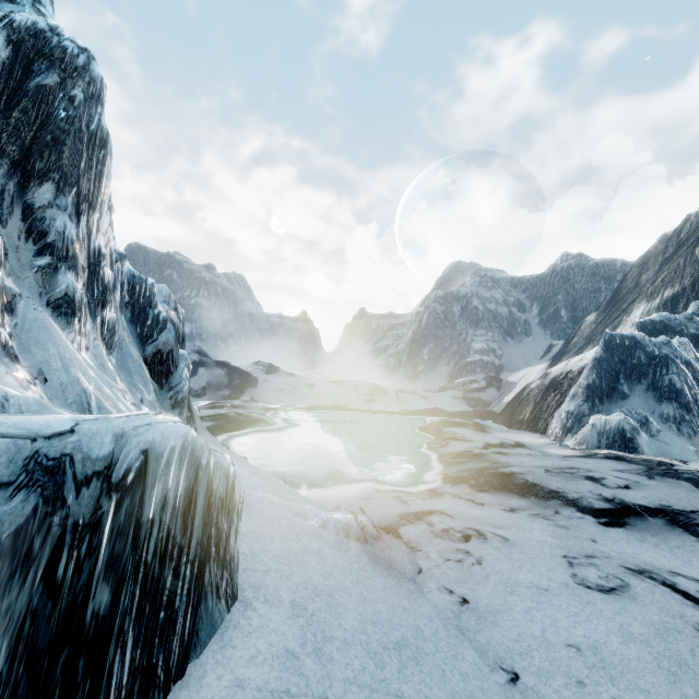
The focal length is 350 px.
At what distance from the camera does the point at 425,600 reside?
15.4ft

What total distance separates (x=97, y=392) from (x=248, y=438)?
1392 cm

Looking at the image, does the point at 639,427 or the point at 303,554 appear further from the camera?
the point at 639,427

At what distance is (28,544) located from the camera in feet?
4.18

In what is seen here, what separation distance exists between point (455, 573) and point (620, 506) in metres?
6.23

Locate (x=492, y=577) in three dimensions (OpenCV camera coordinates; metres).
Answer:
(2.27, 3.62, 5.55)

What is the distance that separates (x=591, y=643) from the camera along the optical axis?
169 inches

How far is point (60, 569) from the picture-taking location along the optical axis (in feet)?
4.57

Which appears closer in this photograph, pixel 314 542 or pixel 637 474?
pixel 314 542

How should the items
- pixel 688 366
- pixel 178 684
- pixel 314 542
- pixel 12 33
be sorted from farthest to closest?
pixel 688 366 > pixel 12 33 > pixel 314 542 > pixel 178 684

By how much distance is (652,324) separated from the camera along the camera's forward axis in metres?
28.1

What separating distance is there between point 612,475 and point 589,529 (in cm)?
432

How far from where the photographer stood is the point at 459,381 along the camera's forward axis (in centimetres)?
5125

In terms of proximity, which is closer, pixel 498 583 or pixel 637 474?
pixel 498 583

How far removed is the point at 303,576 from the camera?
13.4 ft

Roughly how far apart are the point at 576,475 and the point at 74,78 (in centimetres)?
1586

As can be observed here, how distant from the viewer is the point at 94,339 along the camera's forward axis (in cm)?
654

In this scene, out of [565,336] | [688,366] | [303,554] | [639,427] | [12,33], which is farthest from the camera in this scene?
[565,336]

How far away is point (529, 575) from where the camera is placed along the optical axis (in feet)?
18.8

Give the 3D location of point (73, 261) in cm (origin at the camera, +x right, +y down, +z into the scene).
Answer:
(-477, -152, 605)

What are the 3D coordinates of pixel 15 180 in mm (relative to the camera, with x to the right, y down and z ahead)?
(-5392, -2727, 5648)

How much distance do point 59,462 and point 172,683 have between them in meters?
1.58

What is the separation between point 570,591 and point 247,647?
5.19 meters
